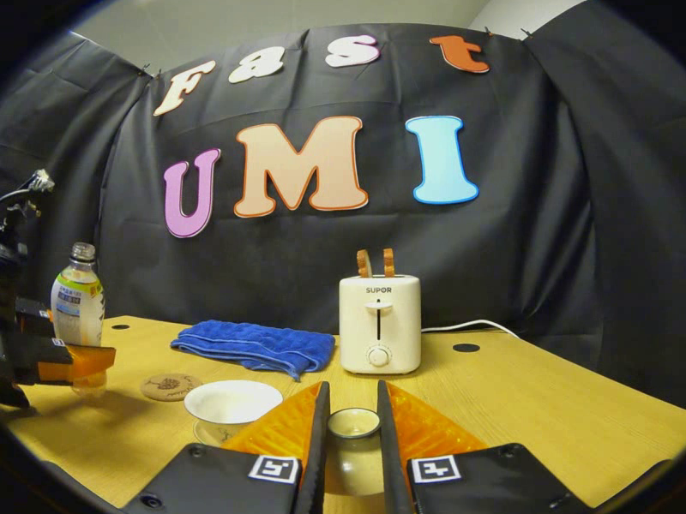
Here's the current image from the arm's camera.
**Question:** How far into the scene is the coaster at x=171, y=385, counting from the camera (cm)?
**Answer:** About 29.8 centimeters.

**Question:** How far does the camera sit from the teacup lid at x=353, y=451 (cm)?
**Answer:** About 8.9 centimeters.

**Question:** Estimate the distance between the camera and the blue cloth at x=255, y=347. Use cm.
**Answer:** About 45.7 centimeters.

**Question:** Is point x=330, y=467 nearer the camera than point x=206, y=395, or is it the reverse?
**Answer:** Point x=330, y=467.

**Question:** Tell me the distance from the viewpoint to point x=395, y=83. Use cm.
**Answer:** About 70.1 centimeters.

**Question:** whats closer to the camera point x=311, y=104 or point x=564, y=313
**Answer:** Point x=564, y=313.

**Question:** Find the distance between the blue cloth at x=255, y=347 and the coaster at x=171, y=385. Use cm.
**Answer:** About 18.3 centimeters.

